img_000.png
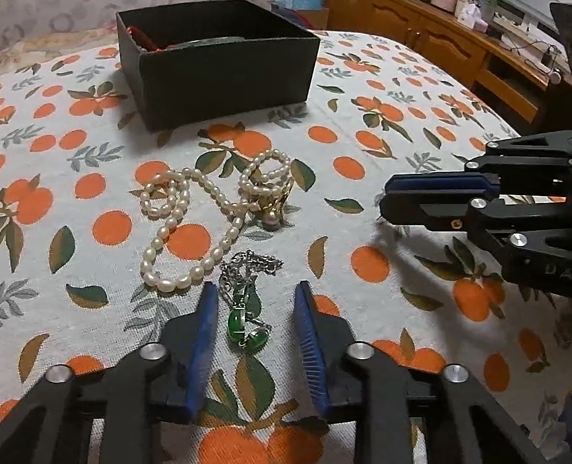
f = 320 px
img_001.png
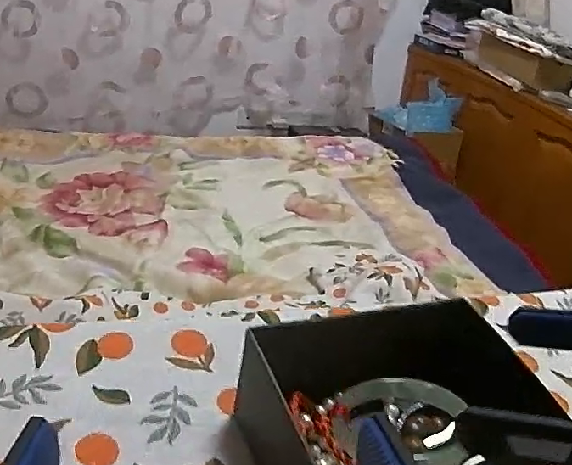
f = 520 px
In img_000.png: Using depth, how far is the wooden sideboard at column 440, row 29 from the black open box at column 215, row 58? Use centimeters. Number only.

145.3

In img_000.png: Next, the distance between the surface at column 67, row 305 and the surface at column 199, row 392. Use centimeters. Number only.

8.2

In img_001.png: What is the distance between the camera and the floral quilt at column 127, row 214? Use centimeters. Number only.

98.0

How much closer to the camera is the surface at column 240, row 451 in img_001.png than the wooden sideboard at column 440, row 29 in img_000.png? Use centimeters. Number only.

88.2

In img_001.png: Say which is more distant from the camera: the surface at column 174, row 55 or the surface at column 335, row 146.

surface at column 174, row 55

